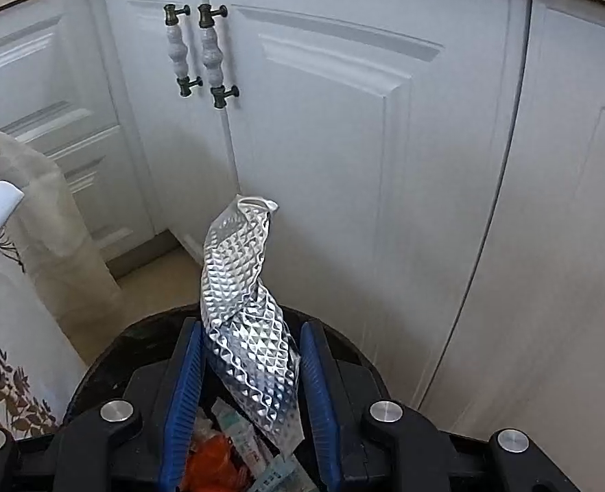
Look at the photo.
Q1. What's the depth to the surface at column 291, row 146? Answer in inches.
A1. I'd estimate 16.3 inches.

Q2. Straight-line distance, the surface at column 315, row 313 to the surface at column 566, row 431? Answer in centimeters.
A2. Estimated: 35.3 centimeters.

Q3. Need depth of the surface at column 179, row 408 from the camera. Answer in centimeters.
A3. 8.3 centimeters, roughly.

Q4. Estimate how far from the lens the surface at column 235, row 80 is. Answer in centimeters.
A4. Around 43.0 centimeters.

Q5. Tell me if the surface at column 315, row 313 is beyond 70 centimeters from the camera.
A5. no

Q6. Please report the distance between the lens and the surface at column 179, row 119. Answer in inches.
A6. The surface at column 179, row 119 sits about 23.9 inches away.

